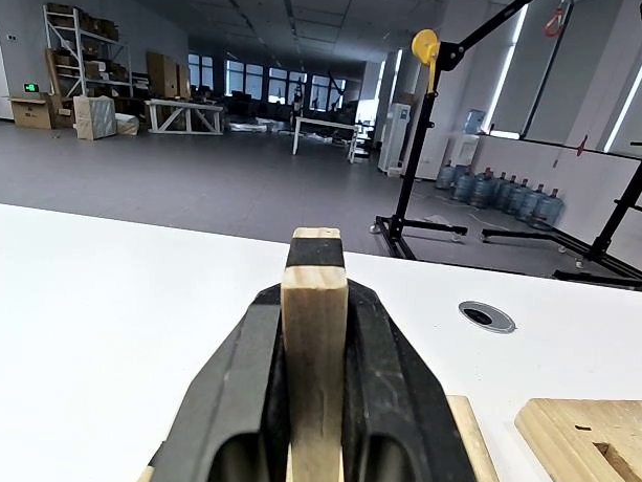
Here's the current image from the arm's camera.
**Question:** Distance, the surface at (116, 467) to the surface at (554, 455)?
**Answer:** 25.5 cm.

**Question:** Tell me how far it is between the surface at (153, 234) and the surface at (543, 407).
**Answer:** 45.6 cm.

**Question:** What is the distance between the camera and the surface at (572, 401)?
**Answer:** 21.3 cm.

**Question:** does the surface at (153, 234) exceed 100 cm in distance from the camera
**Answer:** No.

**Question:** So how far away from us is the surface at (554, 455) in this picture?
**Answer:** 18.6 cm.

**Question:** What depth would a depth sensor at the camera report for the surface at (621, 474)?
**Answer:** 17.3 cm.

